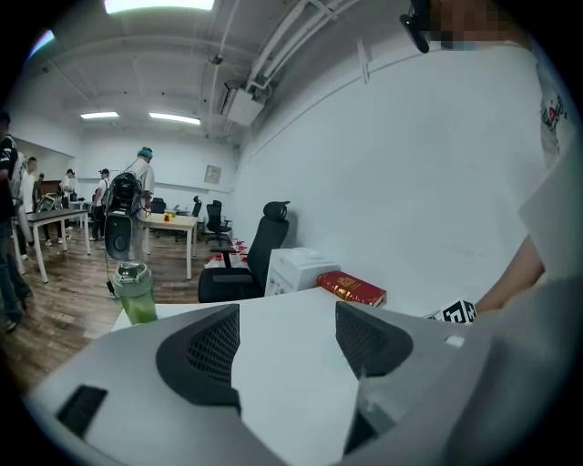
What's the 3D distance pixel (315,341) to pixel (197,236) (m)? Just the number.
4.29
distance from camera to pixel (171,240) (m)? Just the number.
2.85
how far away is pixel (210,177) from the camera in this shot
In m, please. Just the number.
3.82
